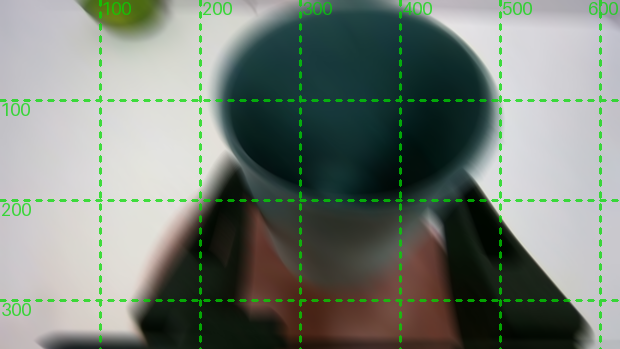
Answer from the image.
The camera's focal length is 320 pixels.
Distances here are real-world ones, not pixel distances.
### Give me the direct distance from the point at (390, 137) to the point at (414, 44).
~42 mm

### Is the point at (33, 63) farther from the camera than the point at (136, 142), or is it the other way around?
That would be the point at (33, 63).

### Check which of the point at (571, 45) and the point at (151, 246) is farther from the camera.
The point at (571, 45) is further away.

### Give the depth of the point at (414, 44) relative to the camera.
Depth: 105 mm.

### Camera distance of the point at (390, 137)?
About 137 mm from the camera.

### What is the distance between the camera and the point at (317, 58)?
Maybe 117 mm.

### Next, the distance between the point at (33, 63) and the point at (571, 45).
That's roughly 597 mm.

